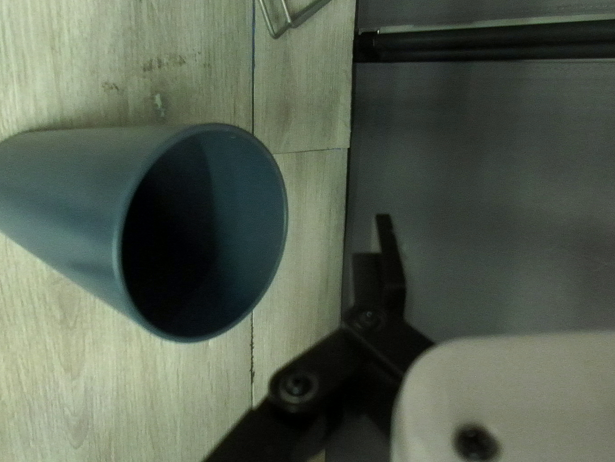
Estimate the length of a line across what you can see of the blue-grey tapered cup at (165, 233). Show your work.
True span ≈ 13.4 cm
Edges: (12, 240), (287, 229)
Span in the image = sqrt((287 - 12)^2 + (240 - 229)^2) = 275 px
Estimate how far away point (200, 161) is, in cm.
22.8
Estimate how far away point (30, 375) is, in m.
0.280
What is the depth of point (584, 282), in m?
0.474
